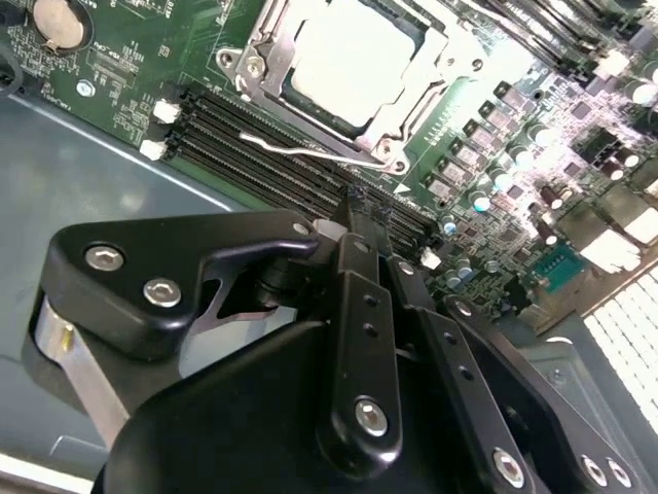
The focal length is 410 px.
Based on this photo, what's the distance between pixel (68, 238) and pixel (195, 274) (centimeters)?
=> About 2.3 cm, straight-line.
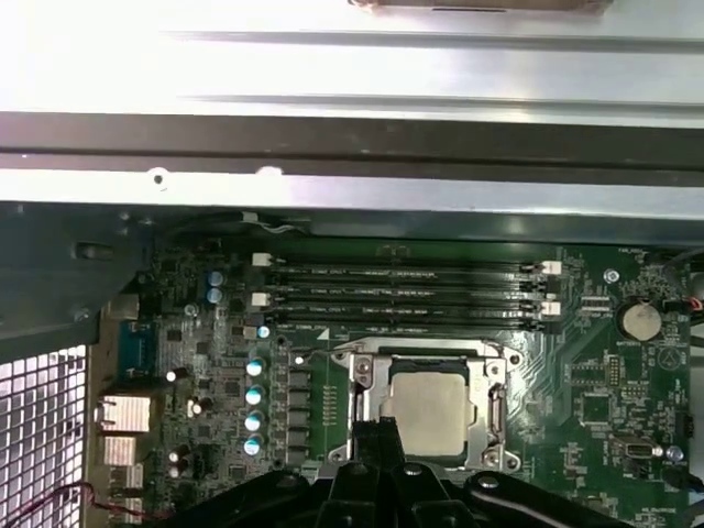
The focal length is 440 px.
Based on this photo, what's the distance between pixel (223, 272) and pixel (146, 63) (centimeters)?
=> About 14.2 cm, straight-line.
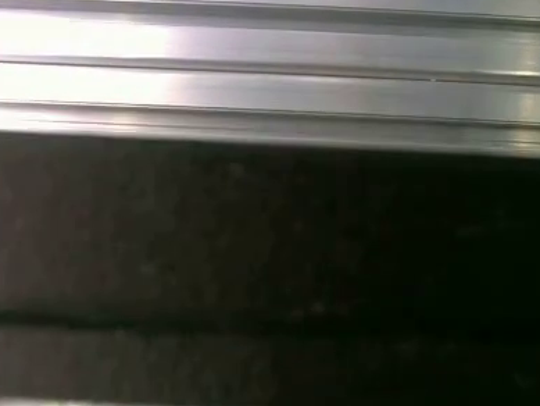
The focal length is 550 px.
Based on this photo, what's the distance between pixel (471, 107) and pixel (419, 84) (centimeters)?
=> About 2.1 cm, straight-line.
